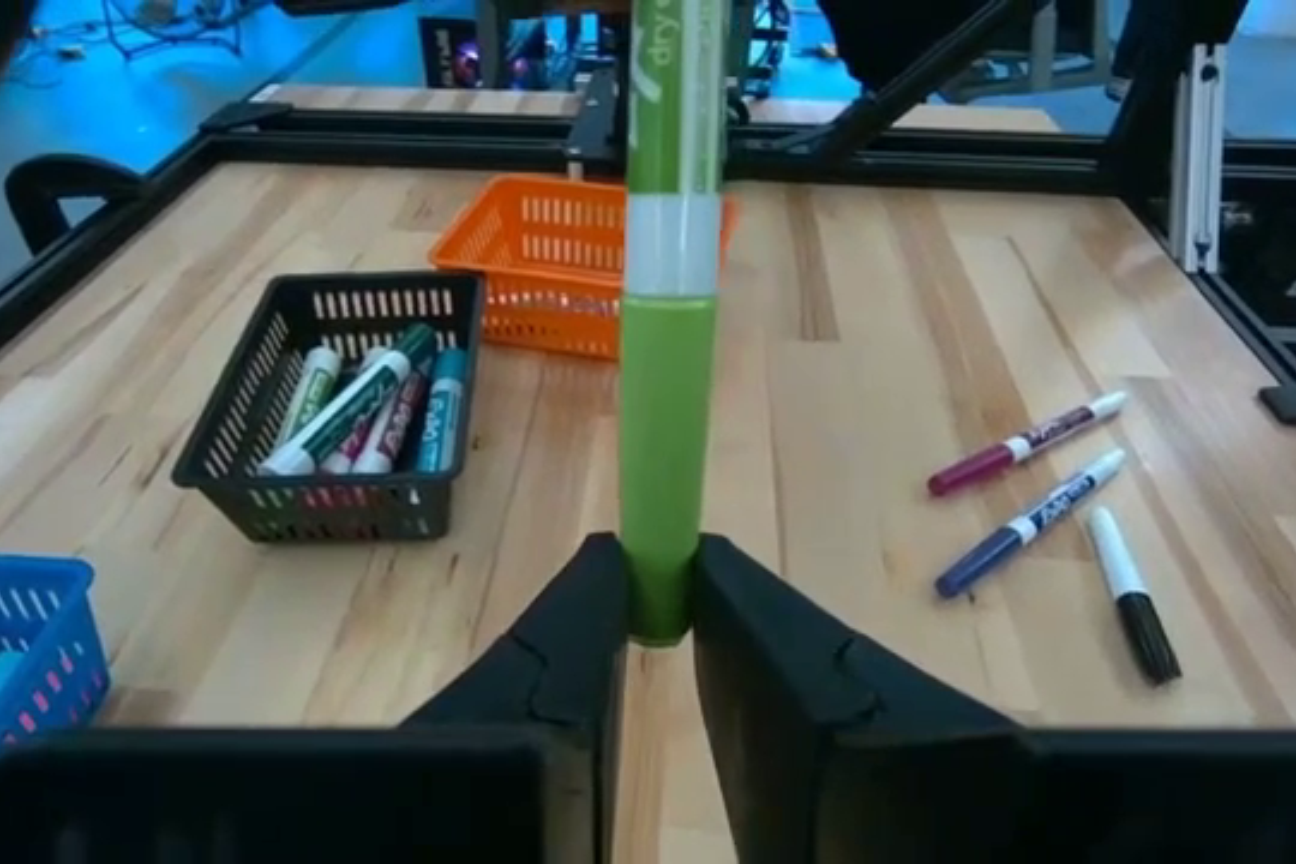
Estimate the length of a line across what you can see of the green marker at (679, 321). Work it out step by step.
Actual span ≈ 1.1 cm
Opposite edges: (623, 320), (715, 323)
Apparent span = √((715 - 623)² + (323 - 320)²) = 92 px
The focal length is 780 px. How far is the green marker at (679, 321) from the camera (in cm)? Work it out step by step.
Distance = focal length × actual span / apparent span = 780 × 1.1 / 92 = 9.3 cm
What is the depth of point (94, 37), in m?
3.982
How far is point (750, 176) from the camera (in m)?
0.612
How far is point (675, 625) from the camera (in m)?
0.101
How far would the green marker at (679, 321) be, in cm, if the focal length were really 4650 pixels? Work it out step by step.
Distance = focal length × actual span / apparent span = 4650 × 1.1 / 92 = 55.6 cm
